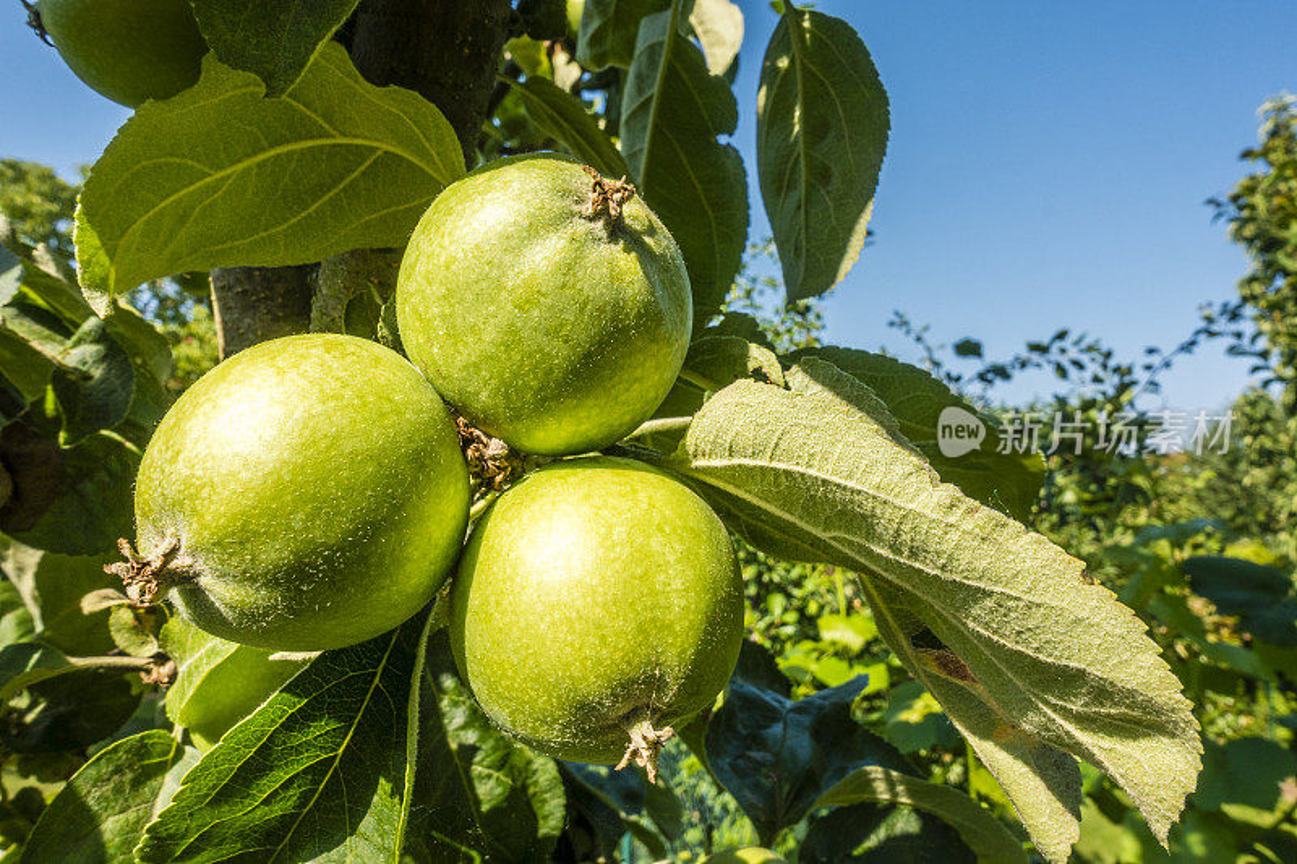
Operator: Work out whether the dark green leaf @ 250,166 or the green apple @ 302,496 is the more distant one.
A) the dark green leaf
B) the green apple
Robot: A
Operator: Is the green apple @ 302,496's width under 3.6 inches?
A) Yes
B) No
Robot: A
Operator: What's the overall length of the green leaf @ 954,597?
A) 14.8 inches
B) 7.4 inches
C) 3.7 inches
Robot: C
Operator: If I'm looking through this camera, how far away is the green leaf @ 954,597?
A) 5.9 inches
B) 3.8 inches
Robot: A
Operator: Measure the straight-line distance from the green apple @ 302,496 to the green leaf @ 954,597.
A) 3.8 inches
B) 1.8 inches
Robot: A
